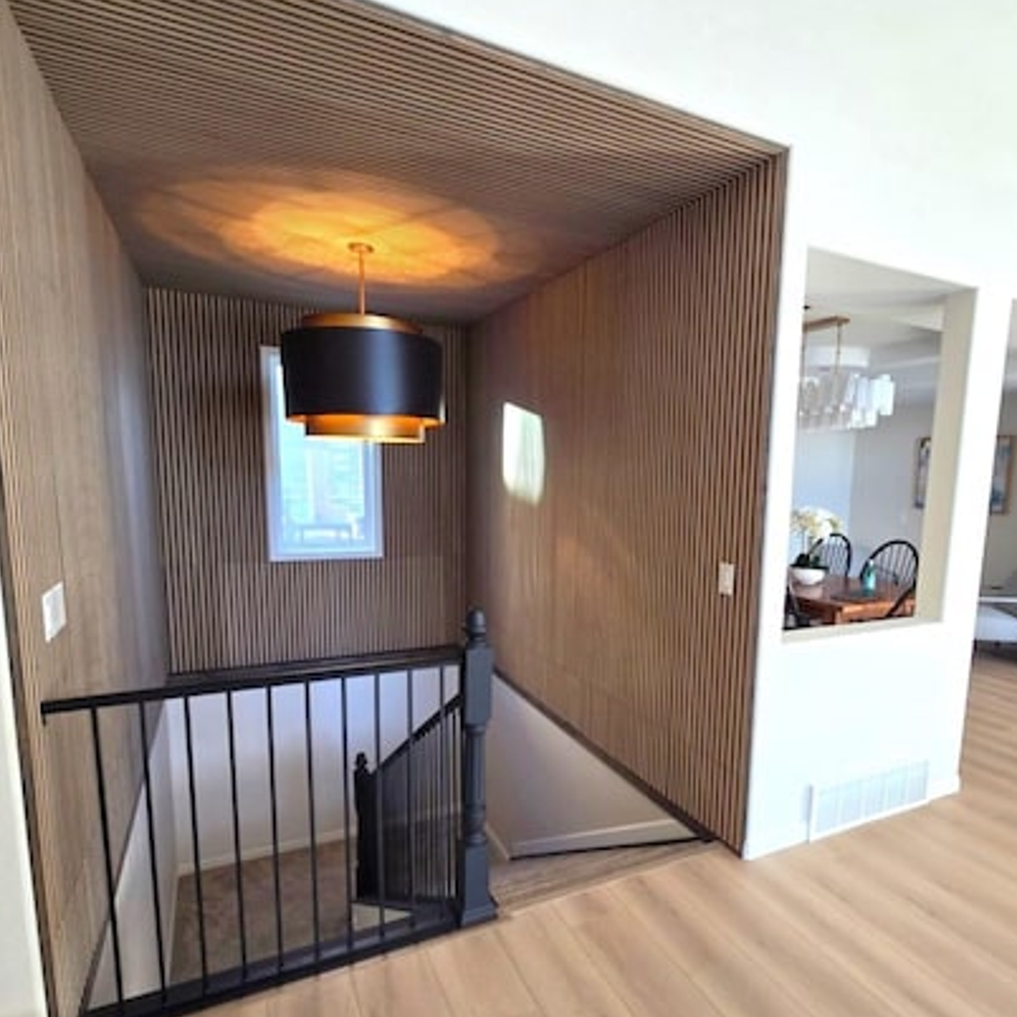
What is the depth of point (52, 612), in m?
1.85
